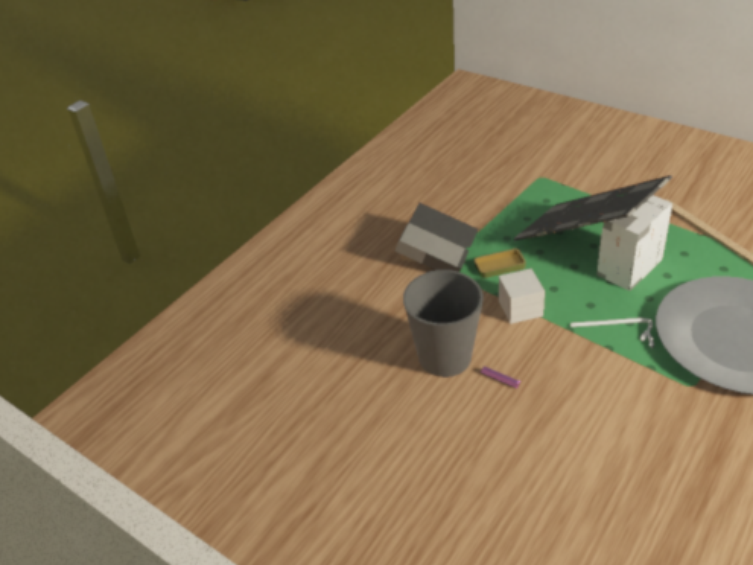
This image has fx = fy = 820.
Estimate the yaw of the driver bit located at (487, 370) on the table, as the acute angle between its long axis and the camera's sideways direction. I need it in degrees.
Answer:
~34 deg.
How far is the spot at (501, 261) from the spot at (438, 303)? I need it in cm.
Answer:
~16.9 cm.
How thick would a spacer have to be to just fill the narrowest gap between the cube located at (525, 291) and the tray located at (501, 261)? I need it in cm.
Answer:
~4.7 cm.
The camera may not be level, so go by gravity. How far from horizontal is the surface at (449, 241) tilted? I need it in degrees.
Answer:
~20 deg.
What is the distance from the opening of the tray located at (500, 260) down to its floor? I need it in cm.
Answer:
~0.8 cm.
